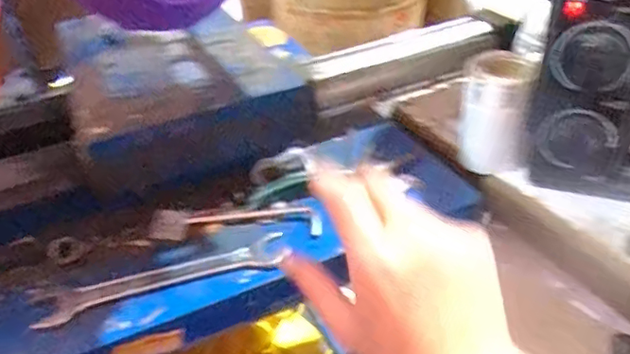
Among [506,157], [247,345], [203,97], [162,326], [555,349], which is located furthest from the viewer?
[247,345]

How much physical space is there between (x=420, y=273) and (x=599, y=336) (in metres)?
0.533

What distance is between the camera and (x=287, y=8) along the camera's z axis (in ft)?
6.572

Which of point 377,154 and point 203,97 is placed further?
point 377,154

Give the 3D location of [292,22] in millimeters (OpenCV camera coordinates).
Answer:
(-80, -556, 2026)

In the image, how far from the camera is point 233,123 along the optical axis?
0.504 metres

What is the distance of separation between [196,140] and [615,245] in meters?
0.375

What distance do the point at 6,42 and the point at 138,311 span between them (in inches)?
21.38

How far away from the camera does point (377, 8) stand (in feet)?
6.147

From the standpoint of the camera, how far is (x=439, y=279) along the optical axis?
0.272 meters

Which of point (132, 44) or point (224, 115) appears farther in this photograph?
point (132, 44)

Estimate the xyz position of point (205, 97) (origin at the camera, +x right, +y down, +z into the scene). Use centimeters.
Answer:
(-9.6, -7.0, 49.7)

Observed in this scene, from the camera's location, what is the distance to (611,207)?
52.5cm

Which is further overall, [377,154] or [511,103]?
[377,154]

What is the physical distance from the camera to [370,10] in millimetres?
1890

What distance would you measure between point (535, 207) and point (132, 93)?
0.381 meters

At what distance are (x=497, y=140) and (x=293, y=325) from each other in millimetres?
503

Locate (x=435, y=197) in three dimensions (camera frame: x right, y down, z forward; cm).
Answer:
(11.6, 2.0, 54.1)

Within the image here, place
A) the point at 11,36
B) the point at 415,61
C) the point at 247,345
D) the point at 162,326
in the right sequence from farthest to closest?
the point at 247,345
the point at 11,36
the point at 415,61
the point at 162,326

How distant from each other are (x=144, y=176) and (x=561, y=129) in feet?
1.229

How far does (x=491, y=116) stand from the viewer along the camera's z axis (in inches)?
21.74

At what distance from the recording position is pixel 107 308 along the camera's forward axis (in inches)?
18.13

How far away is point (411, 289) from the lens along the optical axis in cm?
27.0
